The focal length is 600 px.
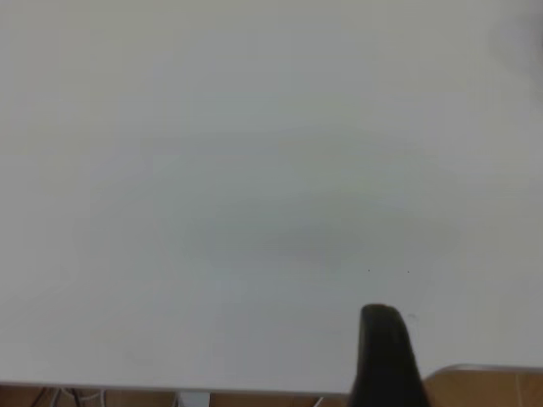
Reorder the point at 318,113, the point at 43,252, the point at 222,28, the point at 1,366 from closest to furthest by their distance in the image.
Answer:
the point at 1,366 → the point at 43,252 → the point at 318,113 → the point at 222,28

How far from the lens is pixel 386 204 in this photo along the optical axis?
1.649ft

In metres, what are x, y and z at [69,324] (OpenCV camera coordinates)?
(-0.154, 0.092, 0.463)

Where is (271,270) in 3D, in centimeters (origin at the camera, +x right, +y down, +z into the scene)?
(0.0, 5.3, 47.8)

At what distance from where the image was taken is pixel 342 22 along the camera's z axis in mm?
594

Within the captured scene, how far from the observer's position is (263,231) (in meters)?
0.494

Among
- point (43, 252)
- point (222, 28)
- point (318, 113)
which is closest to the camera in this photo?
point (43, 252)

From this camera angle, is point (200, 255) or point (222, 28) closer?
point (200, 255)

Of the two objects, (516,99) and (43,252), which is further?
(516,99)

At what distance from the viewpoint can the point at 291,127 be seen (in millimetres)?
540

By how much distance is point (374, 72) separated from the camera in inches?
22.27

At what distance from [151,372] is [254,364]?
0.248 ft

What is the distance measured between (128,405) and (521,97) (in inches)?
31.82

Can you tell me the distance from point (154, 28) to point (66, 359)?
1.058 feet

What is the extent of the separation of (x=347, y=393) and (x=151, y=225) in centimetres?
42.1

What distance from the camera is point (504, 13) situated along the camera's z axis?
594 millimetres

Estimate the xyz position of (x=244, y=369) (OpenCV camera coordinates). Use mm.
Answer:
(-20, 122, 443)

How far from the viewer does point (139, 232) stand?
49.6 cm

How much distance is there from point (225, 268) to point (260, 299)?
38 mm

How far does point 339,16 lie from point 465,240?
25.9 cm

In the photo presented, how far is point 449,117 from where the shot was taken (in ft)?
1.774

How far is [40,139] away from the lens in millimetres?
540

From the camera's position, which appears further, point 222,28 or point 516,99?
point 222,28
